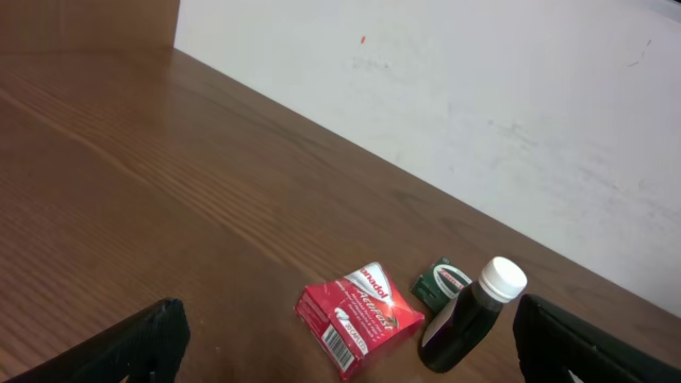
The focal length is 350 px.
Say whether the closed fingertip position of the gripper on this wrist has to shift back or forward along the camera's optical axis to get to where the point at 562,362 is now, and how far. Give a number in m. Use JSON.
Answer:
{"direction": "back", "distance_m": 0.019}

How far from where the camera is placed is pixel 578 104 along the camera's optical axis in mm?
495

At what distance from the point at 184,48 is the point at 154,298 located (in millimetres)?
609

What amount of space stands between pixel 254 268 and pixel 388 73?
404mm

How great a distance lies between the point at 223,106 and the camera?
57.3 centimetres

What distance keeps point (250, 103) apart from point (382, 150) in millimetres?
253

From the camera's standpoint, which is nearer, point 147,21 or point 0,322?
point 0,322

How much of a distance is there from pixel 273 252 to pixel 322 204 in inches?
4.69

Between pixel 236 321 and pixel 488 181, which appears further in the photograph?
pixel 488 181

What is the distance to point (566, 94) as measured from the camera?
0.495m

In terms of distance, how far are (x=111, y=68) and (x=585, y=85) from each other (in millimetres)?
705

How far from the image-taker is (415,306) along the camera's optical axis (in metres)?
0.357

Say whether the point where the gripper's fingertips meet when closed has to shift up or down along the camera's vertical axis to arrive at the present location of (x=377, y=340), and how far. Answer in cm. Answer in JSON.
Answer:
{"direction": "down", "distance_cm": 7.7}

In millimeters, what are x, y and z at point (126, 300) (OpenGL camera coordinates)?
(-157, -78, -247)

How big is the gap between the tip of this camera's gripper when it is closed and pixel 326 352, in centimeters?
19.7

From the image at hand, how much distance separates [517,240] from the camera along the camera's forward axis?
571 mm

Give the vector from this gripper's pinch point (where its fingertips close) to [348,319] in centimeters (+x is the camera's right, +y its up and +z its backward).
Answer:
(0.5, -6.3, -16.9)

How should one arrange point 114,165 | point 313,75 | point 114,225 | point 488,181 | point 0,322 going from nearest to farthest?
point 0,322 → point 114,225 → point 114,165 → point 488,181 → point 313,75

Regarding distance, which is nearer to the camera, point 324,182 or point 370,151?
point 324,182

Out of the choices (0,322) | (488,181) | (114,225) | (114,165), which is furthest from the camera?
(488,181)

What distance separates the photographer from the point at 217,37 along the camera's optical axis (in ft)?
2.182

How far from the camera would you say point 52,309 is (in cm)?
22.4

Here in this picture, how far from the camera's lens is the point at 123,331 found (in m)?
0.071

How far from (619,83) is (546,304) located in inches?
21.12

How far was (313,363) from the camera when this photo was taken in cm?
26.3

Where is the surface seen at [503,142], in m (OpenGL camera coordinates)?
(0.257, 0.082, -0.551)

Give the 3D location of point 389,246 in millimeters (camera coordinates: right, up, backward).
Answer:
(57, -65, -425)
